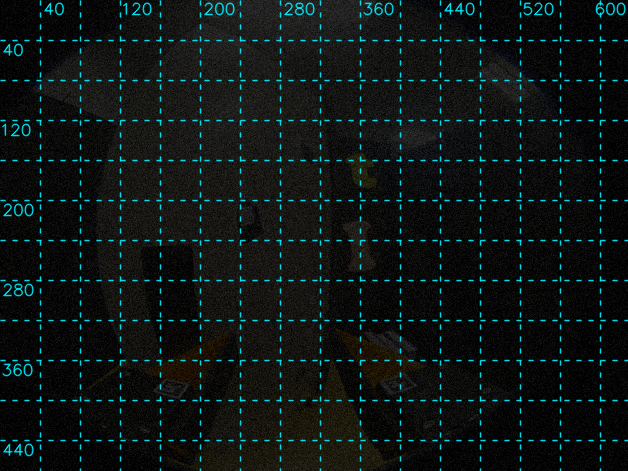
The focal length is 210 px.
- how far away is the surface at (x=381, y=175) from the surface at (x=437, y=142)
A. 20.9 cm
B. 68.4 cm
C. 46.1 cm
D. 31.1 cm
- C. 46.1 cm
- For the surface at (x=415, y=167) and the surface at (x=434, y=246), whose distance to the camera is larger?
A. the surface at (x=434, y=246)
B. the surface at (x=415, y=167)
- B. the surface at (x=415, y=167)
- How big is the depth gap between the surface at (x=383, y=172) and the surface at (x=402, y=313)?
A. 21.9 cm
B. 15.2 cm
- A. 21.9 cm
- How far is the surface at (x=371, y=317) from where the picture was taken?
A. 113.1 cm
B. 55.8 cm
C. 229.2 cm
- A. 113.1 cm
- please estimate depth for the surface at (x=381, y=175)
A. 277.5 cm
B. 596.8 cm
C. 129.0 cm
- C. 129.0 cm
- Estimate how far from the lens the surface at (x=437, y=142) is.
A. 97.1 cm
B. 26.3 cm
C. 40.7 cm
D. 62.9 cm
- A. 97.1 cm
